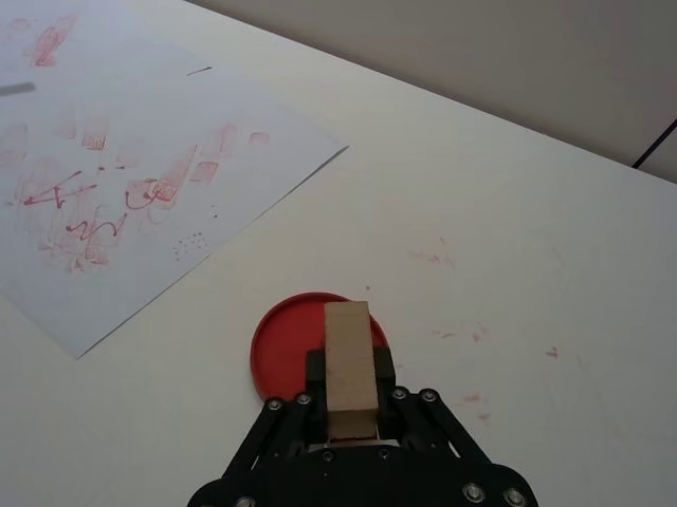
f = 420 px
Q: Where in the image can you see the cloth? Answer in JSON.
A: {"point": null}
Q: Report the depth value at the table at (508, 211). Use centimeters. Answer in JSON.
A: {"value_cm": 28.2}
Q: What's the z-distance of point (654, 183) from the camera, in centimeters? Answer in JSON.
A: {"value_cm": 31.7}
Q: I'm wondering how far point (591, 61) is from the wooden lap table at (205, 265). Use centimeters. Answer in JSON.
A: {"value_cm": null}
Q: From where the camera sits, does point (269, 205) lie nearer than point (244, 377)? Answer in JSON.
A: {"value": false}
